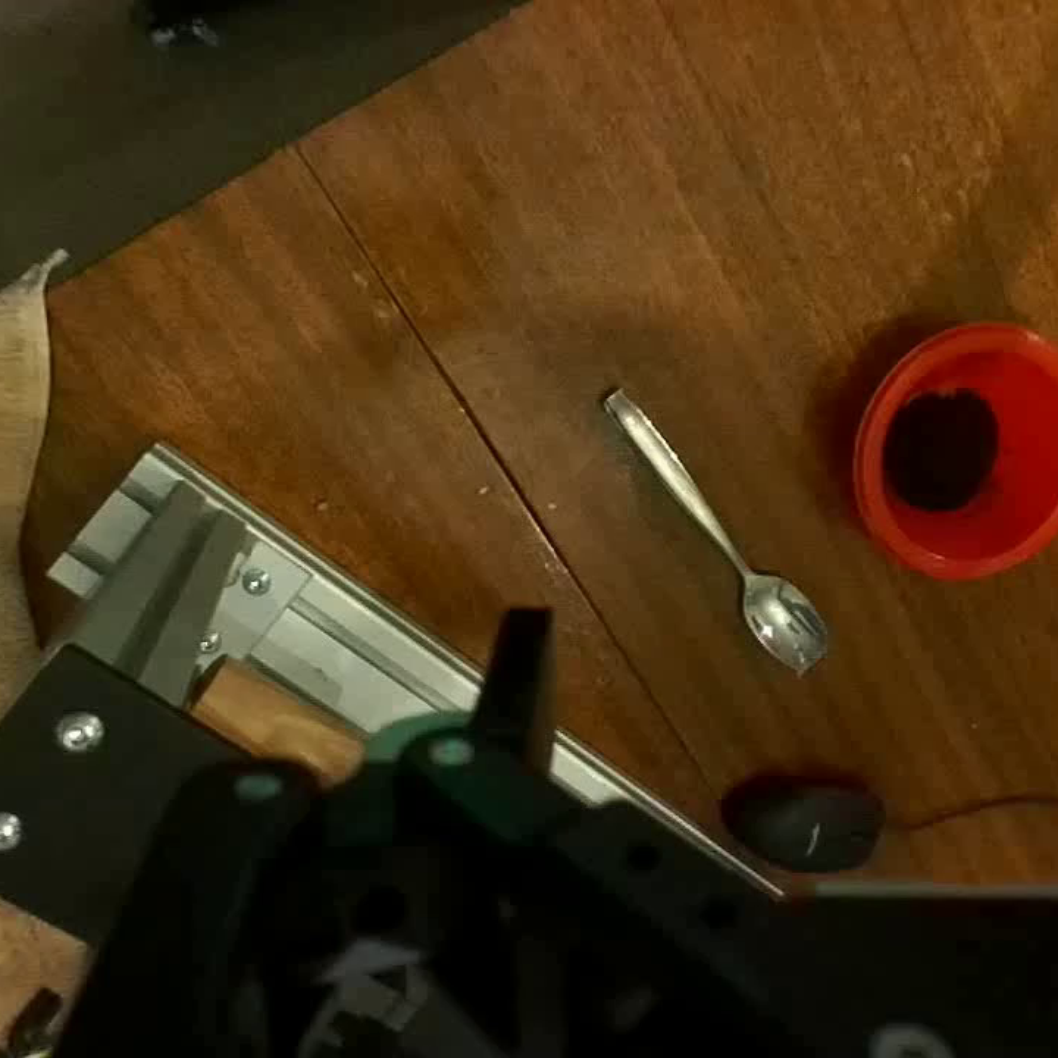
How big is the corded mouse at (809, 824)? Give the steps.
Physical size ≈ 10.5 cm
Edges: (723, 818), (880, 830)
Size in the image = sqrt((880 - 723)^2 + (830 - 818)^2) = 157 px
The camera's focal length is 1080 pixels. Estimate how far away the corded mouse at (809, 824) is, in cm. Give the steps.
Depth = focal length * physical size / size in the image = 1080 * 10.5 / 157 = 72.2 cm
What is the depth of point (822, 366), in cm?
63.5
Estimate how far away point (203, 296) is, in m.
0.549
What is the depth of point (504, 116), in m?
0.560
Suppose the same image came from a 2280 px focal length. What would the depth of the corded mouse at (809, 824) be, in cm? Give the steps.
Depth = focal length * physical size / size in the image = 2280 * 10.5 / 157 = 152.5 cm
